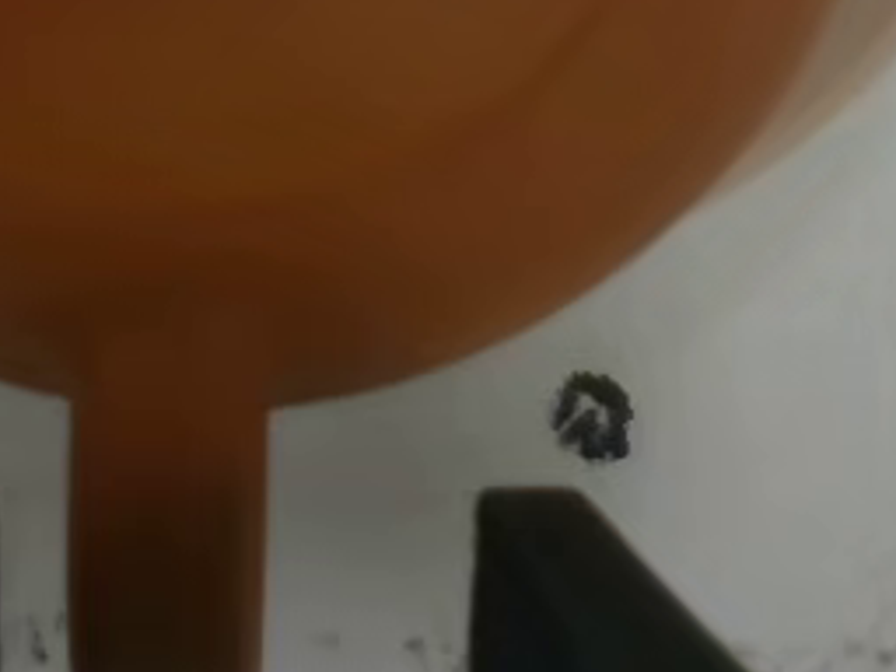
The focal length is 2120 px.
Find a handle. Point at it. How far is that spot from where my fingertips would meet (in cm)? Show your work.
Where the fingertips would meet: at (248, 567), depth ≈ 12.4 cm
Handle: at (166, 425), depth ≈ 12.4 cm
Ahead = object depth - fingertip depth = 12.4 - 12.4 = 0.0 cm
Right of the fingertips ≈ -0.5 cm
Down from the fingertips ≈ -0.8 cm
Distance = sqrt(ahead^2 + right^2 + down^2) = sqrt(0.0^2 + (-0.5)^2 + (-0.8)^2) = 0.9 cm
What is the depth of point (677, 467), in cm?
17.9
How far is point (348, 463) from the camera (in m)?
0.184
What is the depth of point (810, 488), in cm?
17.8
